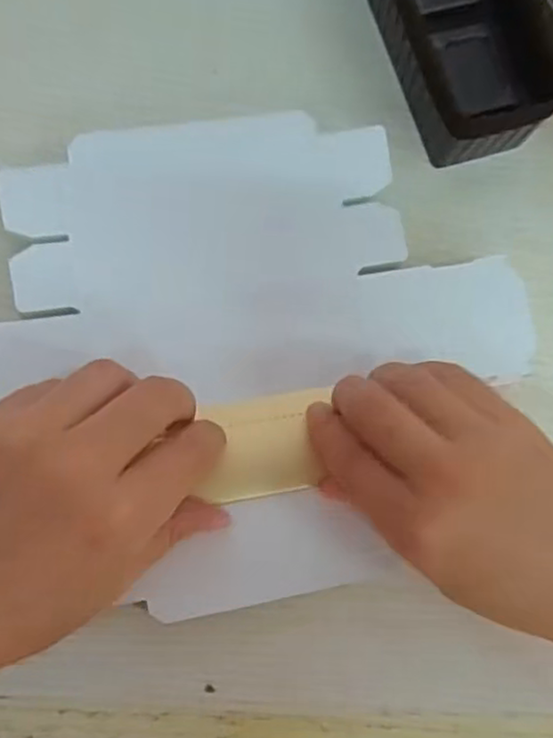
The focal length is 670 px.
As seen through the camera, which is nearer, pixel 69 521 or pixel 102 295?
pixel 69 521

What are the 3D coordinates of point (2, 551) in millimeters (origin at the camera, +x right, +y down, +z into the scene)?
(-77, 52, 187)

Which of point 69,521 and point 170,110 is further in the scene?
point 170,110

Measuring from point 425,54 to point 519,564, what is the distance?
0.21m

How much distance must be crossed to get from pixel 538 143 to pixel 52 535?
287 millimetres

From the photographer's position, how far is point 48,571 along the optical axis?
18.7 centimetres

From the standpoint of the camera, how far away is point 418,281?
292 mm

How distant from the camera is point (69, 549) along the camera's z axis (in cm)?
18.8

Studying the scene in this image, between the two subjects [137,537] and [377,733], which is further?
[377,733]

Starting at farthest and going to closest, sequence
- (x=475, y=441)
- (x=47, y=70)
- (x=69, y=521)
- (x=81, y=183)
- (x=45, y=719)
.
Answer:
(x=47, y=70) > (x=81, y=183) > (x=45, y=719) > (x=475, y=441) > (x=69, y=521)

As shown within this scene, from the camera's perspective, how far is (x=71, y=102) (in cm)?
32.1

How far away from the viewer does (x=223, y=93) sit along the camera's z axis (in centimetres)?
32.9

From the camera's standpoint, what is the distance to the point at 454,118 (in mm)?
300

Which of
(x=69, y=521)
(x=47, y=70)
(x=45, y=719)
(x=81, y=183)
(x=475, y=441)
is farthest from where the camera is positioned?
(x=47, y=70)

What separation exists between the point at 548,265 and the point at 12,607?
0.27 metres

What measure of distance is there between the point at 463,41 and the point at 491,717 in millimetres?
296

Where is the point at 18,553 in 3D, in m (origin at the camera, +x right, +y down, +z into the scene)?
(-0.072, 0.052, 0.186)

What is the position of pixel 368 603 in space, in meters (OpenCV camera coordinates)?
(0.038, 0.098, 0.266)

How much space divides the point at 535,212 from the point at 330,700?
24.2 centimetres

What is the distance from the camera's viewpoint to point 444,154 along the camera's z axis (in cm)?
32.0

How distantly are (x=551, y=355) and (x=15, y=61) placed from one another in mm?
270

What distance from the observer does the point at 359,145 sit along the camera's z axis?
29.6 centimetres

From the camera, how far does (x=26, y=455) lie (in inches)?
7.59
